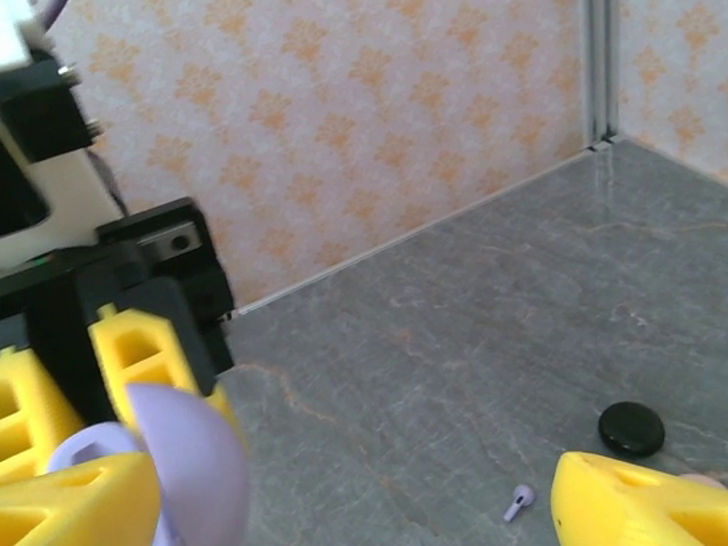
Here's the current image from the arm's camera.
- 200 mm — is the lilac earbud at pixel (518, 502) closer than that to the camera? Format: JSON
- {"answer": false}
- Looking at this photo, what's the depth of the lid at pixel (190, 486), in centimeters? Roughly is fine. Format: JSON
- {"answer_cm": 11}
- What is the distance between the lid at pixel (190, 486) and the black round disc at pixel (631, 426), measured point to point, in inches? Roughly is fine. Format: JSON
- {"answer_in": 16}
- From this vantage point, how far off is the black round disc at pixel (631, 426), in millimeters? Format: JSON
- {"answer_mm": 426}
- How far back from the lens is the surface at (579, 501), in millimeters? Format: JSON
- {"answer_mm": 83}
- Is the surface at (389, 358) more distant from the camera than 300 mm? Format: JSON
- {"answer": true}
